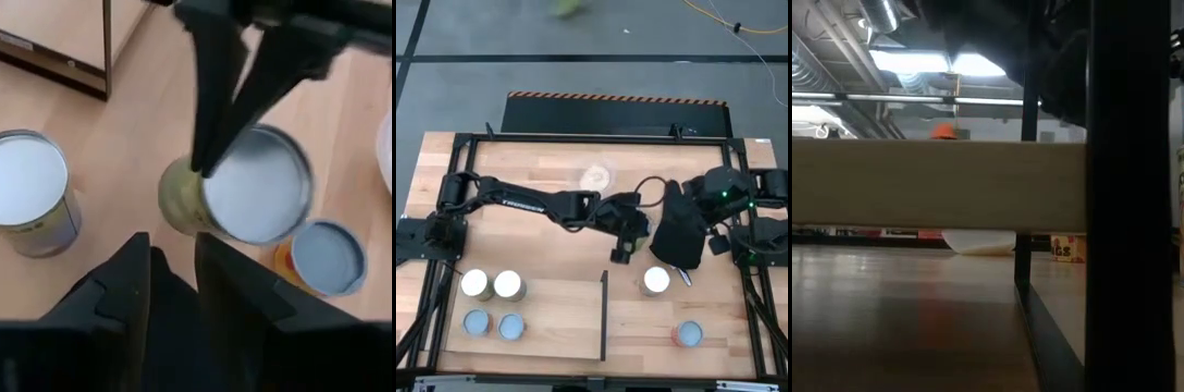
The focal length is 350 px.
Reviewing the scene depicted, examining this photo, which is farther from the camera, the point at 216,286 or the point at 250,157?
the point at 250,157

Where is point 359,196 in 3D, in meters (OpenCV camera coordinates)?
(0.158, 0.001, 0.378)

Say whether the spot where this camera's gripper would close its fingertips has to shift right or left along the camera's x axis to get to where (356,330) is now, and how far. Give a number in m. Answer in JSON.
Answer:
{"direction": "right", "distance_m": 0.026}

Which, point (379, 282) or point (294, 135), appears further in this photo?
point (294, 135)

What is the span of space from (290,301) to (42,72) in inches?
13.99

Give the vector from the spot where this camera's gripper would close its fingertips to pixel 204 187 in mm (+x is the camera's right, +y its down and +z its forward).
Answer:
(11, -23, 90)

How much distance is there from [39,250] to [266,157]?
6.95 inches

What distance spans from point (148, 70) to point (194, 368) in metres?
0.293

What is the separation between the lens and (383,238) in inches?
14.41

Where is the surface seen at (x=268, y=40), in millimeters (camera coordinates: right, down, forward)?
(29, -64, 152)

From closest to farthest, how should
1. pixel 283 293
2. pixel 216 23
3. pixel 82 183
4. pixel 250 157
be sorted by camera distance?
pixel 283 293, pixel 216 23, pixel 250 157, pixel 82 183

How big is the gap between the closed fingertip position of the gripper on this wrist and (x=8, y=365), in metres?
0.078

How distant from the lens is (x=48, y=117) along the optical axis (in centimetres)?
33.5

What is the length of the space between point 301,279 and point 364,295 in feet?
0.255

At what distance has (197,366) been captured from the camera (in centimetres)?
26.0

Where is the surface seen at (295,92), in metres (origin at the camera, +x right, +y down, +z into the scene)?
(0.107, -0.115, 0.412)

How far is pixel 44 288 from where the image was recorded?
0.277m

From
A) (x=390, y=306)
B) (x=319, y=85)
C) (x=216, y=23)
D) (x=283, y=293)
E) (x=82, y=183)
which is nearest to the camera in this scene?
(x=283, y=293)

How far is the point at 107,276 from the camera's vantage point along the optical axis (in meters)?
0.074

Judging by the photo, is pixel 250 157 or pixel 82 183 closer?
pixel 250 157

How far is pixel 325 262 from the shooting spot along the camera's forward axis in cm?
31.3

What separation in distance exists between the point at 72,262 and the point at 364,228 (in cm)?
27.4

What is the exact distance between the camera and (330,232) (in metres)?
0.322

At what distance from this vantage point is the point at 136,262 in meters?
0.084

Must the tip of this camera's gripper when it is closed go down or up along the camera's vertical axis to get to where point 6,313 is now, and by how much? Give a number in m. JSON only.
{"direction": "down", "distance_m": 0.076}

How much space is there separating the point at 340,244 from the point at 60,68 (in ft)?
0.987

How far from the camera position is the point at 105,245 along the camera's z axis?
30.2cm
